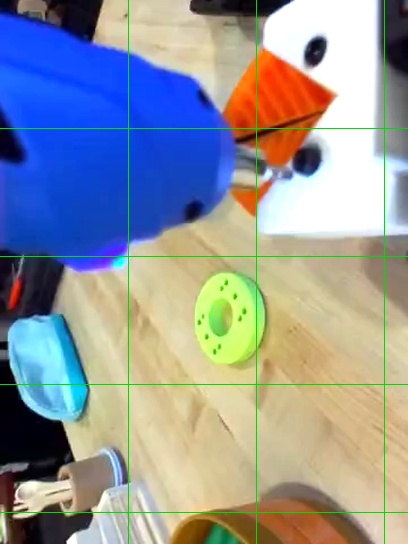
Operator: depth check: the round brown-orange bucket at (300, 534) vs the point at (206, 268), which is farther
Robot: point at (206, 268)
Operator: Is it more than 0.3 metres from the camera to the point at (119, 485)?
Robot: yes
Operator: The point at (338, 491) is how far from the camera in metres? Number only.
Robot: 0.31
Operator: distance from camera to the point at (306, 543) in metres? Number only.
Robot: 0.26
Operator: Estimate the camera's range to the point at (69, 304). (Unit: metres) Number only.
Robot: 0.79
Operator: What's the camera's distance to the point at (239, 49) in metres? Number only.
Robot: 0.45
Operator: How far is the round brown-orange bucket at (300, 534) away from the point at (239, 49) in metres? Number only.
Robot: 0.45
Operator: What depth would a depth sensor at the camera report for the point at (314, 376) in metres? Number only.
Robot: 0.34
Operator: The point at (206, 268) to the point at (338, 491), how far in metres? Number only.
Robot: 0.24
